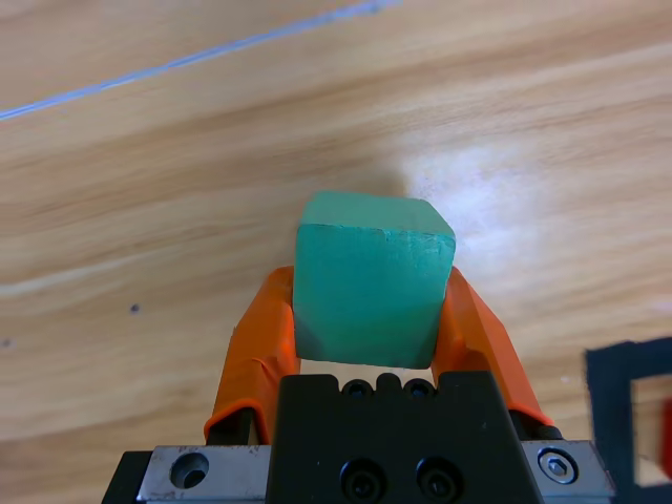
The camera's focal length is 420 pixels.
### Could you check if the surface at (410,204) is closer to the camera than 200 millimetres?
Yes

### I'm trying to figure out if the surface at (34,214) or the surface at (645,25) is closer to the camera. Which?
surface at (645,25)

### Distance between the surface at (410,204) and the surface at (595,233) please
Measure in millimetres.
89

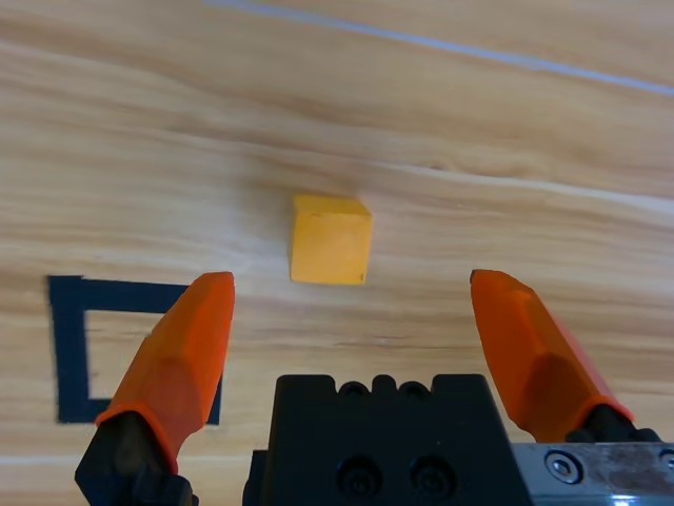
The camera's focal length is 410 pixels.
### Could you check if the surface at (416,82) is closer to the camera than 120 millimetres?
No

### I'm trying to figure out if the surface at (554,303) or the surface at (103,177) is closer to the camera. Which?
surface at (103,177)

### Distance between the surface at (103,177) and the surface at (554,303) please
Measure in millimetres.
301

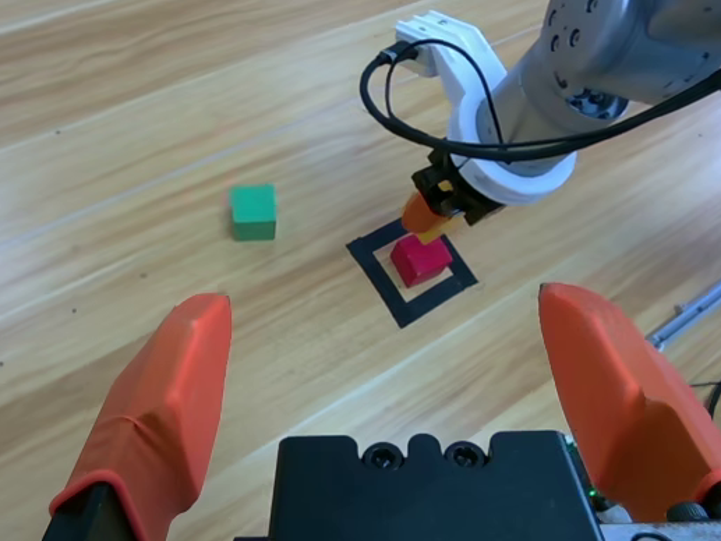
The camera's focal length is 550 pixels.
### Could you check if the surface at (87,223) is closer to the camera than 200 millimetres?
No

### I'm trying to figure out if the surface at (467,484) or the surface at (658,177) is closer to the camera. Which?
surface at (467,484)

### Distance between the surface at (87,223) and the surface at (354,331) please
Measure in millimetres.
280

